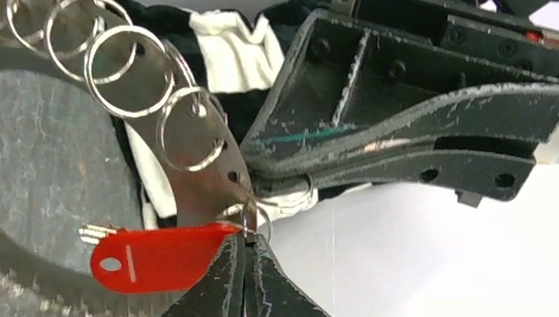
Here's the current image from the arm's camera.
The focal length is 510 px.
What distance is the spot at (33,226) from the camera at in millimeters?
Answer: 516 mm
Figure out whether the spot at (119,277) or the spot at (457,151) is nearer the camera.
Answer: the spot at (119,277)
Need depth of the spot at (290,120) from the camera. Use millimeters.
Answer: 168 mm
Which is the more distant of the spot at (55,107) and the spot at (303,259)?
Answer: the spot at (303,259)
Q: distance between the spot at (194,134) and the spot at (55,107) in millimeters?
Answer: 491 mm
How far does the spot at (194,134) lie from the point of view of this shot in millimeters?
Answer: 144 mm
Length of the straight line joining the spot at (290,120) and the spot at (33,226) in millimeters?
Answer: 442 mm
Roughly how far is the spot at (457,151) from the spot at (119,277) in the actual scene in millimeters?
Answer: 129 mm
